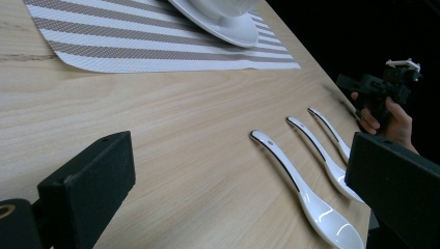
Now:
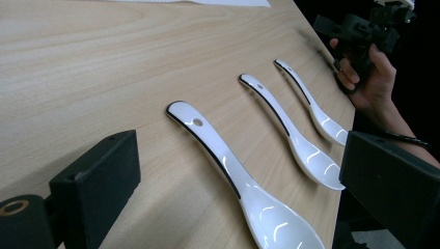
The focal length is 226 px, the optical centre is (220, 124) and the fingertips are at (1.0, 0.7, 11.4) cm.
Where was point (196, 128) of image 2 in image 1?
[270, 145]
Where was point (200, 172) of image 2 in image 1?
[272, 174]
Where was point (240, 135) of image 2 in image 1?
[292, 155]
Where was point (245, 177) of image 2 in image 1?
[300, 180]
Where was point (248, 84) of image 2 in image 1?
[293, 123]
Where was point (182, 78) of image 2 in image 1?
[254, 116]
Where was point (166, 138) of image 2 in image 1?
[252, 151]
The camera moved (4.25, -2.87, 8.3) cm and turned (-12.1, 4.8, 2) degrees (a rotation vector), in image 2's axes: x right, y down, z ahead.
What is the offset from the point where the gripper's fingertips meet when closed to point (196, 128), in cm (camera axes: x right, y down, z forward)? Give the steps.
In image 1: (270, 145)
Lens distortion: small
Without the rotation = (270, 145) rotated by (12.1, -4.8, -2) degrees = (250, 96)
Parallax in x = 250 - 196 = 54 px
Pixels from centre = 250 - 220 = 30 px
Depth = (focal length × move right - pixels from centre × move ahead) / parallax = (226 × 4.25 - 30 × 8.3) / 54 = (960.5 - 249) / 54 = 711.5 / 54 = 13.2 cm
Right of the camera = (x - centre x) × depth / focal length = (196 - 220) × 13.2 / 226 = -1.4 cm
Down from the camera = (y - centre y) × depth / focal length = (128 - 124) × 13.2 / 226 = 0.2 cm
From the fingertips = (right, down, depth) - fingertips = (-1.4, 0.2, 13.2) - (1.0, 0.7, 11.4) = (-2.4, -0.5, 1.8) cm
Would the fingertips close on that exact spot? no
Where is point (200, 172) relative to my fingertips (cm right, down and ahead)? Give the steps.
In image 1: (272, 174)
Lens distortion: small
Without the rotation = (272, 174) rotated by (12.1, -4.8, -2) degrees = (252, 124)
Parallax in x = 252 - 200 = 52 px
Pixels from centre = 252 - 220 = 32 px
Depth = (focal length × move right - pixels from centre × move ahead) / parallax = (226 × 4.25 - 32 × 8.3) / 52 = (960.5 - 265.6) / 52 = 694.9 / 52 = 13.4 cm
Right of the camera = (x - centre x) × depth / focal length = (200 - 220) × 13.4 / 226 = -1.2 cm
Down from the camera = (y - centre y) × depth / focal length = (172 - 124) × 13.4 / 226 = 2.8 cm
From the fingertips = (right, down, depth) - fingertips = (-1.2, 2.8, 13.4) - (1.0, 0.7, 11.4) = (-2.2, 2.1, 2.0) cm
Would the fingertips close on that exact spot? no
